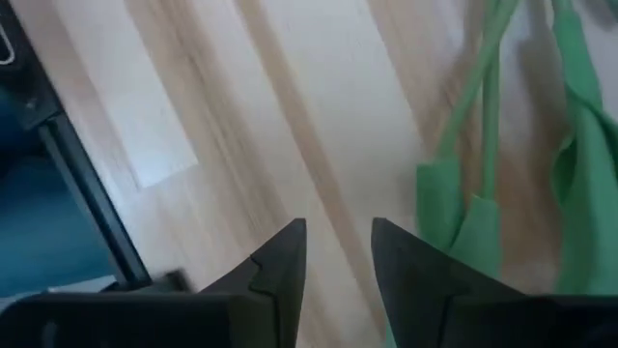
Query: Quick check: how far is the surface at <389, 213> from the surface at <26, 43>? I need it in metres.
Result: It comes to 0.176 m.
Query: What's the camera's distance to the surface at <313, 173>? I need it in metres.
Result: Looks like 0.123 m.
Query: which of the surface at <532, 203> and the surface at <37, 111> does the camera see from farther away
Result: The surface at <37, 111>, I'd say.
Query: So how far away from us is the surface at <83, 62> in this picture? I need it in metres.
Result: Estimated at 0.138 m.
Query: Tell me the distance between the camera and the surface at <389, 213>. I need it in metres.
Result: 0.119 m.
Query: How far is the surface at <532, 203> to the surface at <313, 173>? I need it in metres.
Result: Looks like 0.078 m.
